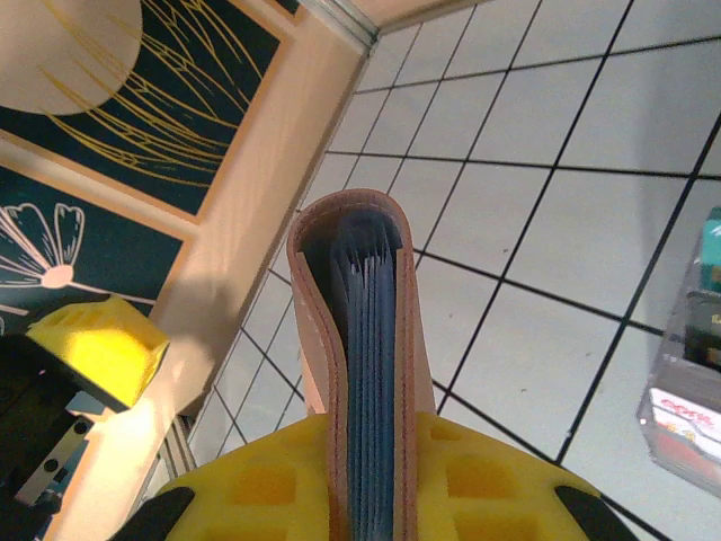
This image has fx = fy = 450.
Looking at this photo, is pixel (637, 47) or the box at (685, 395) farther from where the picture was taken?
pixel (637, 47)
What is the distance between the camera and the card holder at (363, 326), in millimetres?
78
Say the depth of pixel (597, 26). Use millimetres.
373
